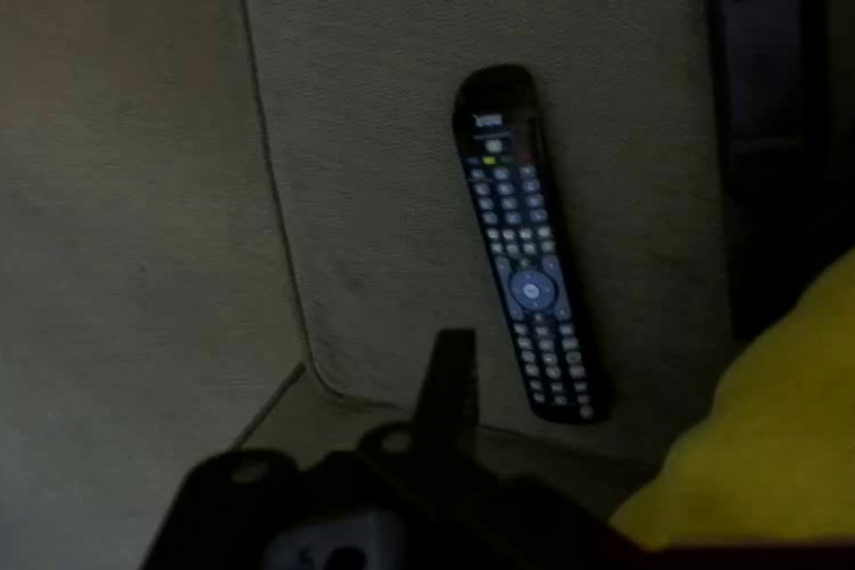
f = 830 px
[request] How wide does the black remote control seen at (495, 110) measure? Measure in cm.
[reply] 4.5 centimetres
[request] Give me the range from the camera to the black remote control seen at (495, 110). Measure in cm.
[reply] 41.7 centimetres
